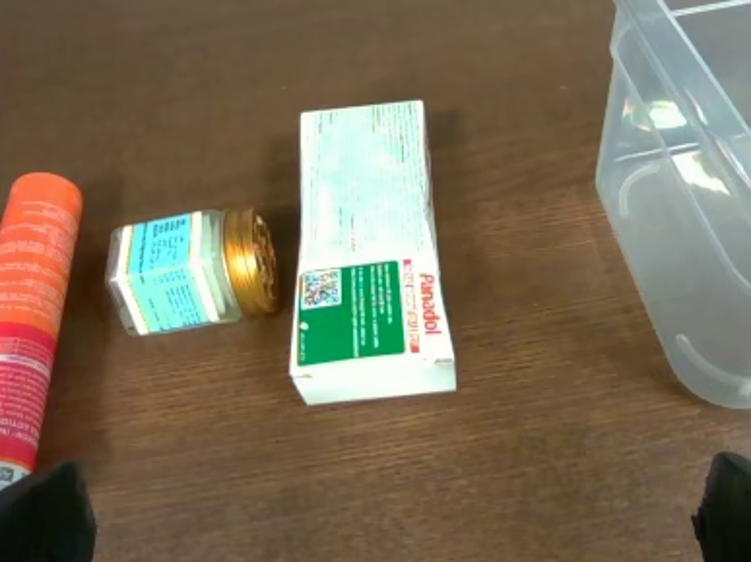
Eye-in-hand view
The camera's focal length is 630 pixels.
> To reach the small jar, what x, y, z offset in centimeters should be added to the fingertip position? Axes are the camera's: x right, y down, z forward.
[-7.1, -3.5, 11.7]
